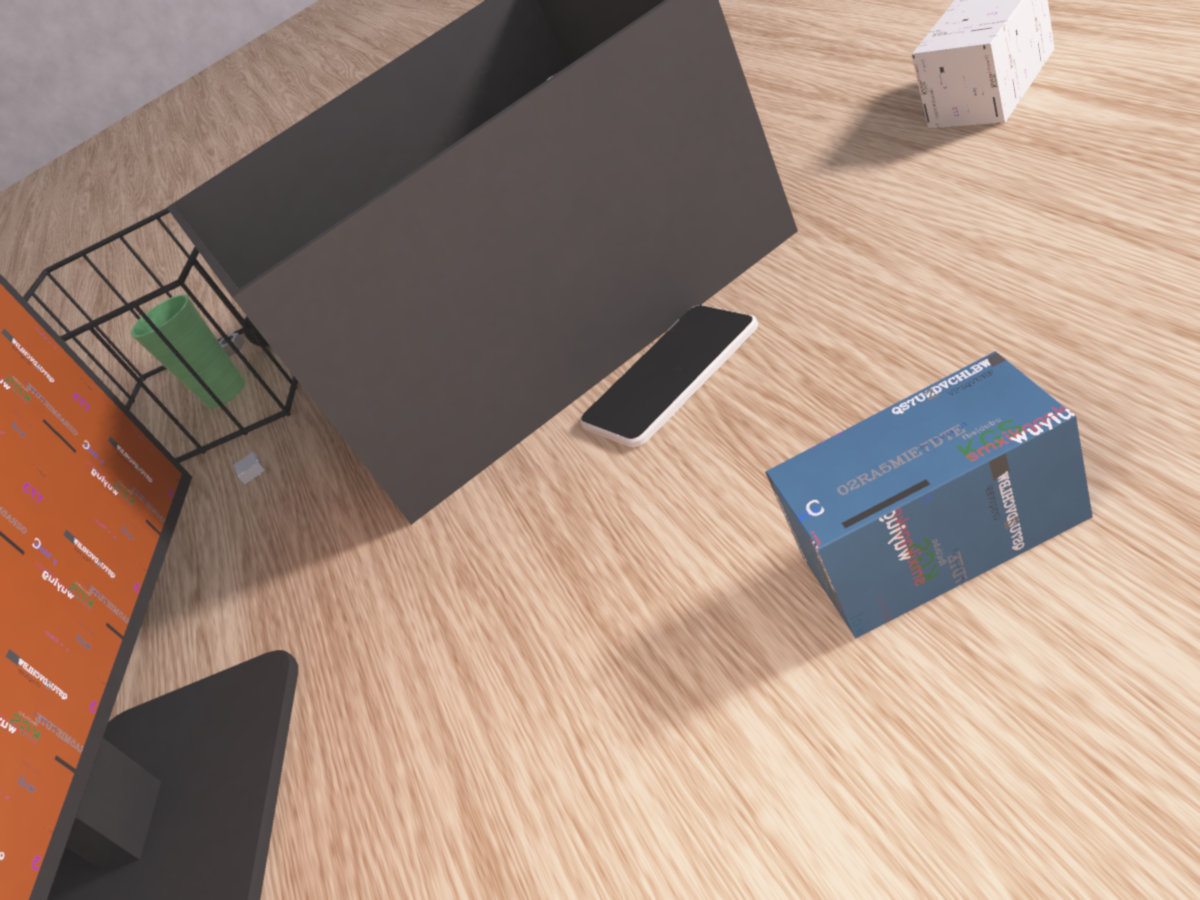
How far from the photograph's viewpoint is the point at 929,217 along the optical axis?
0.765 meters

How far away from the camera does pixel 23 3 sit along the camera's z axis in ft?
8.106

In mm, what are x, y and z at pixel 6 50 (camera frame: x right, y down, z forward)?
(-1501, -1010, 2500)

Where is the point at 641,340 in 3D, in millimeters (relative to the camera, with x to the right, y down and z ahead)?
(33, -88, 795)

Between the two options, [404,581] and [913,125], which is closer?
[404,581]

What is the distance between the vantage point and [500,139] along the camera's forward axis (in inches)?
26.47

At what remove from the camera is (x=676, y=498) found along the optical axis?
65.3cm

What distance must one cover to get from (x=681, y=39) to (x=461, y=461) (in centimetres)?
34.8

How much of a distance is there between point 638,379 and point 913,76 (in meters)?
0.448

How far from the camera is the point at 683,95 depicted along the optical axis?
0.728 m

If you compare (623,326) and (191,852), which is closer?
(191,852)

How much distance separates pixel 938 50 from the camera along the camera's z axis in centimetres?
80.5

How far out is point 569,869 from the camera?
0.490m

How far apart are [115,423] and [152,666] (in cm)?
19.0

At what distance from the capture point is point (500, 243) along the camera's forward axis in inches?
27.64

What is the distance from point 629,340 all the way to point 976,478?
367 millimetres

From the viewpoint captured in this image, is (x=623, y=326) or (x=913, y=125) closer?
(x=623, y=326)
